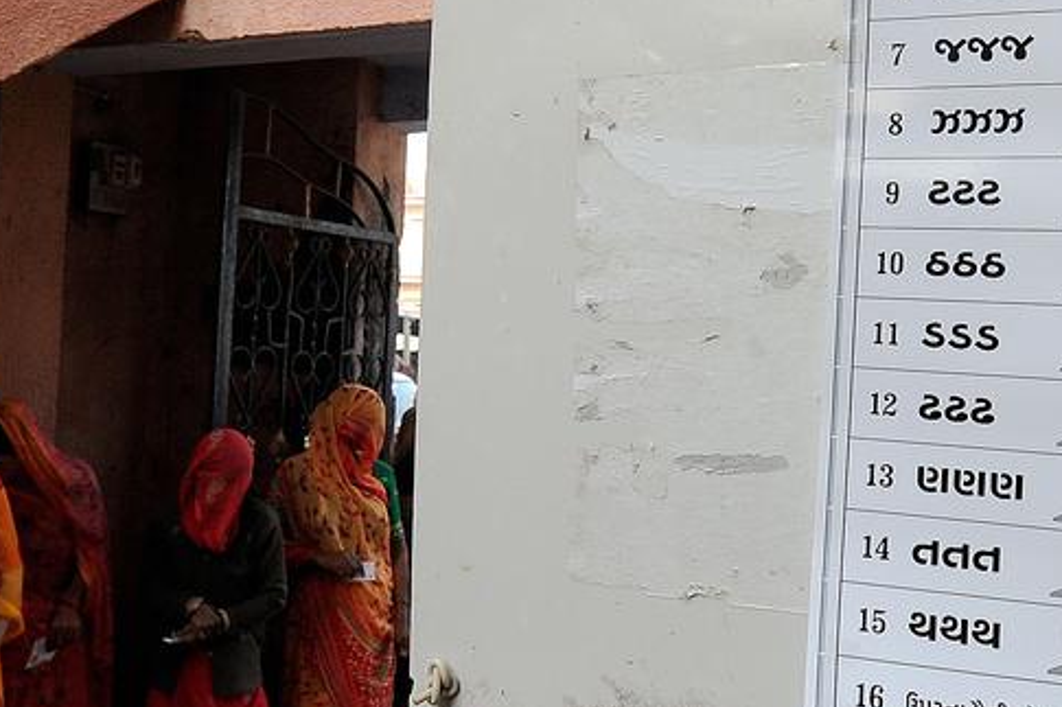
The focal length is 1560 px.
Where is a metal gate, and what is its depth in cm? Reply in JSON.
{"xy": [296, 279], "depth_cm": 487.0}
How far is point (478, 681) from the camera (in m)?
1.530
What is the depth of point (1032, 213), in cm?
135.6
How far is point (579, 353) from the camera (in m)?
1.499
